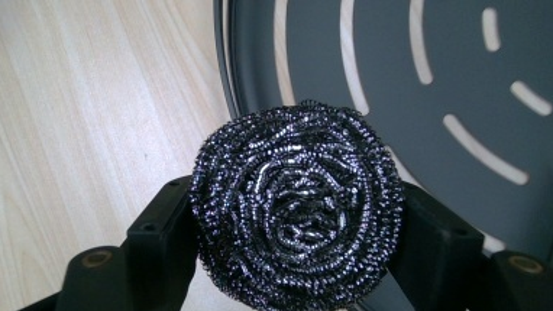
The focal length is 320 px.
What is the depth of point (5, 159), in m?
0.215
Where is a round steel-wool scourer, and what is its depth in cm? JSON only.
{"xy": [297, 187], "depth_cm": 6.5}
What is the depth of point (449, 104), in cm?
18.0
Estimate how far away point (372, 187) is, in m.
0.068
